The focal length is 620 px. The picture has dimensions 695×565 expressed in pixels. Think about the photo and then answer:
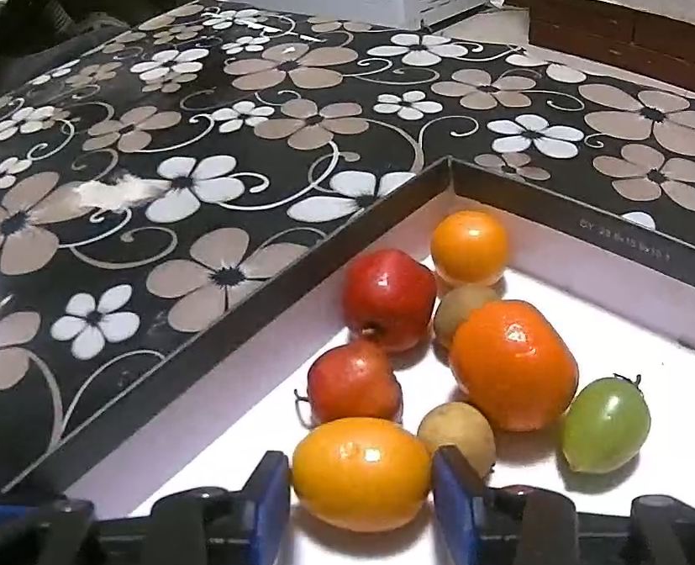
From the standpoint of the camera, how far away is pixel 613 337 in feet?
0.731

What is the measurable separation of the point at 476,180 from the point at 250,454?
0.139 m

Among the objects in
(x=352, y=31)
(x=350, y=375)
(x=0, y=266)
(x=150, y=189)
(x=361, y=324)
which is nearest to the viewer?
(x=350, y=375)

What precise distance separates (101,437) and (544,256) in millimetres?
177

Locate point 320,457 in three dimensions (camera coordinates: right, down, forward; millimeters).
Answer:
(-7, 42, 146)

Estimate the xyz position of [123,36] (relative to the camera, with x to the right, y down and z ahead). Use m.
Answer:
(-0.233, -0.259, 0.590)

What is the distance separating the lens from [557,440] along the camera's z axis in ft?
0.618

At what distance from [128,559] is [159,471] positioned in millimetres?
108

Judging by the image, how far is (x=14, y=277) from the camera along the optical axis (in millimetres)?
289

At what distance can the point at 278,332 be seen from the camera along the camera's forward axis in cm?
21.1

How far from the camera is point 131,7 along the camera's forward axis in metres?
1.250

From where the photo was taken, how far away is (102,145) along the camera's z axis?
0.391 metres

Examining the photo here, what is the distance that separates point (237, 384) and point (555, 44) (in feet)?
5.844

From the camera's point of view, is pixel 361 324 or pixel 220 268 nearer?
pixel 361 324

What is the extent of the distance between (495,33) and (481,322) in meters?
1.861

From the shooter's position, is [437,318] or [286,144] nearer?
[437,318]

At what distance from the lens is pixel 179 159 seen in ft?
1.194

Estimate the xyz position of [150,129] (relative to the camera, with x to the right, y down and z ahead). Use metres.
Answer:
(-0.133, -0.105, 0.401)

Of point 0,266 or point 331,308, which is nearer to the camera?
point 331,308

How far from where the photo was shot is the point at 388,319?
0.211 metres

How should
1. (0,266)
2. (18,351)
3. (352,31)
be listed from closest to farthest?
(18,351)
(0,266)
(352,31)

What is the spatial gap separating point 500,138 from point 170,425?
0.845 ft

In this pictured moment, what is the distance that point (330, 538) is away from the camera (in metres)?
0.172
